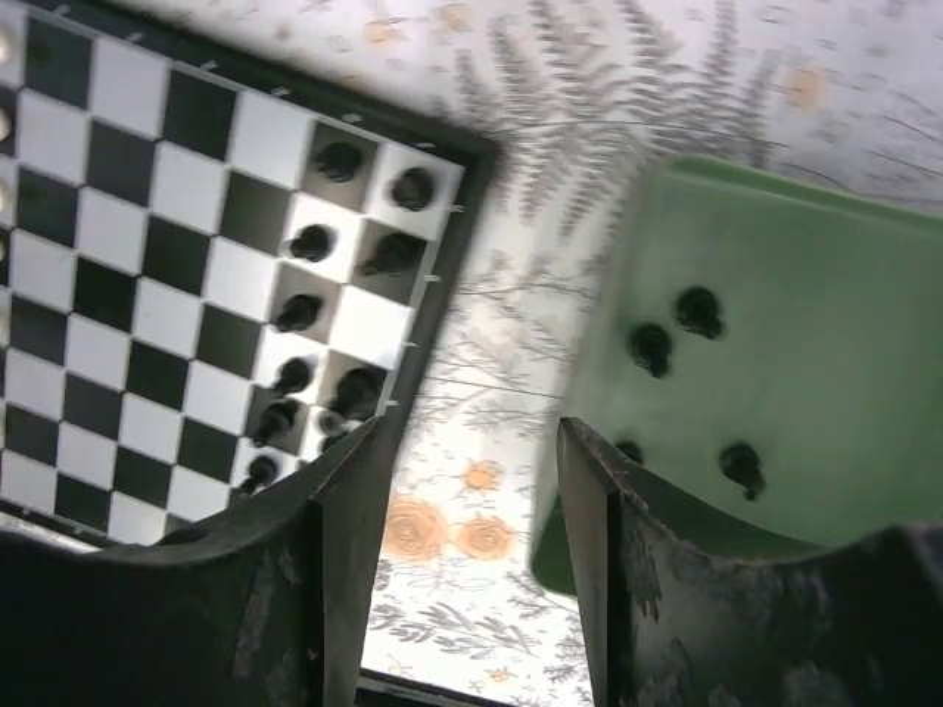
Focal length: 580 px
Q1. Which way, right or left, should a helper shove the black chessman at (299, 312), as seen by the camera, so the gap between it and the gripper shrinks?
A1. right

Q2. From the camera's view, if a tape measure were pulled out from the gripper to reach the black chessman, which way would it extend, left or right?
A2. left

